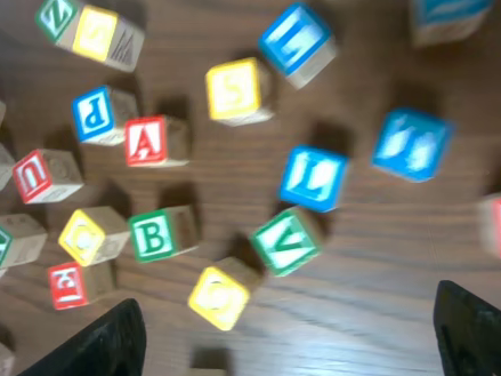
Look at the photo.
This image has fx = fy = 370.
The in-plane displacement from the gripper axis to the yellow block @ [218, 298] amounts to 3.6 centimetres left and 8.1 centimetres down.
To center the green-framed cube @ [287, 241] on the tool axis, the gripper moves 0.5 centimetres right and 4.3 centimetres down.
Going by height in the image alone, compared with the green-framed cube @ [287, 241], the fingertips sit lower.
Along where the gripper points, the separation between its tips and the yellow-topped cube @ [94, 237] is 13.9 centimetres.
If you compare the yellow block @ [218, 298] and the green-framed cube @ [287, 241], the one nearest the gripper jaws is the green-framed cube.
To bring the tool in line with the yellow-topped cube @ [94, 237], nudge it left.
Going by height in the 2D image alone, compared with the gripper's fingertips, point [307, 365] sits lower.
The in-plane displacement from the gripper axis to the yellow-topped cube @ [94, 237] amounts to 12.4 centimetres left and 6.2 centimetres down.
